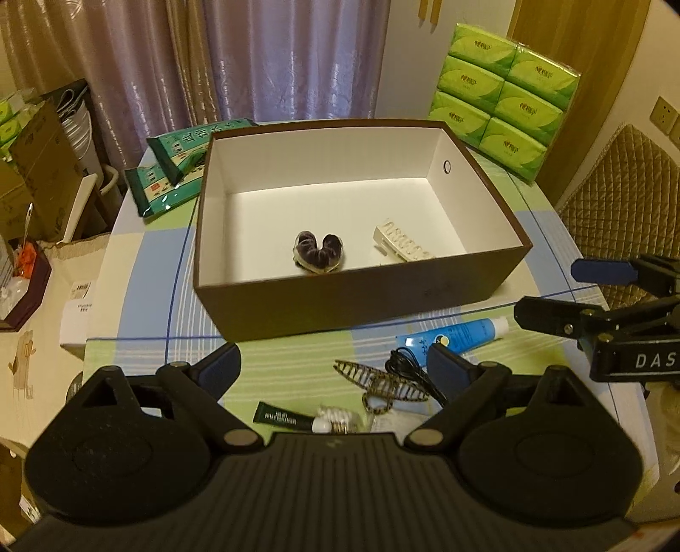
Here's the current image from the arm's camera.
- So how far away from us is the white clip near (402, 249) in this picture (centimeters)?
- The depth is 37.8 centimeters.
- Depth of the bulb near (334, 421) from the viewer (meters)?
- Roughly 0.276 meters from the viewpoint.
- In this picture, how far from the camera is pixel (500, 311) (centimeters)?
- 38.7 centimeters, roughly.
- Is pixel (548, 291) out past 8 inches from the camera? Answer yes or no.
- yes
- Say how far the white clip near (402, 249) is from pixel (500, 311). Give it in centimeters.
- roughly 16.6 centimeters
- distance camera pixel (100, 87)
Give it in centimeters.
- I'd say 96.5 centimeters.
